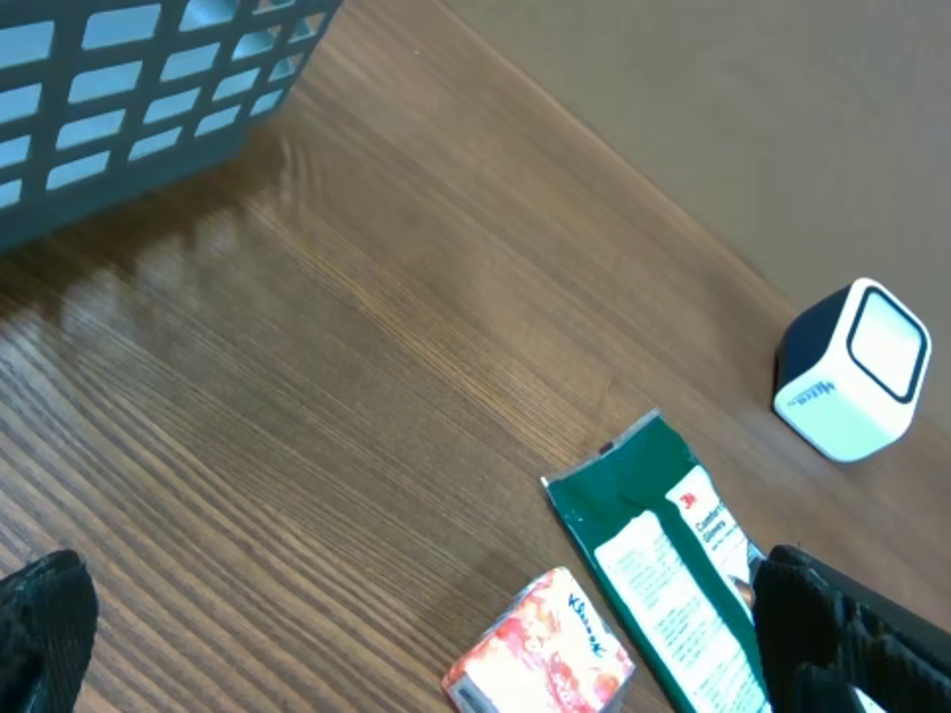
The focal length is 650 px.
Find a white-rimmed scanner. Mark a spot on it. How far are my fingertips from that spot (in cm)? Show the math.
Where the fingertips would meet: pixel (421, 585), depth ≈ 9.5 cm
White-rimmed scanner: pixel (854, 349), depth ≈ 48.6 cm
Forward = object depth − fingertip depth = 48.6 − 9.5 = 39.1 cm
Right of the fingertips ≈ 32.6 cm
Down from the fingertips ≈ -4.0 cm
Distance = √(forward² + right² + down²) = √(39.1² + 32.6² + (-4.0)²) = 51.1 cm
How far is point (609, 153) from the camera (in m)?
0.607
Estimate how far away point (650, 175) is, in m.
0.620
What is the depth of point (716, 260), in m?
0.602
